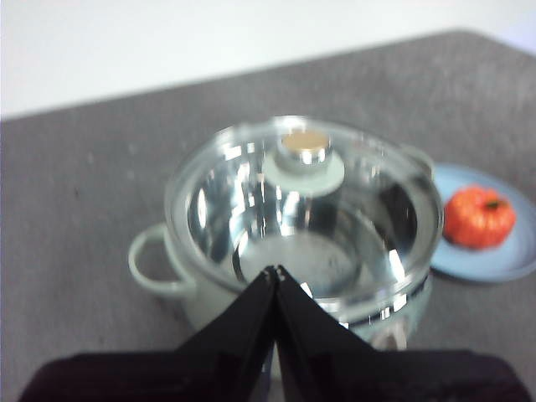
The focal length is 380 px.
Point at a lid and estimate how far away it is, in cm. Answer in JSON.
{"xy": [348, 226], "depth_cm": 43.5}
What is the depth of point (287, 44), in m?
0.85
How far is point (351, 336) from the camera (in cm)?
8.4
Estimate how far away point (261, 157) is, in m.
0.42
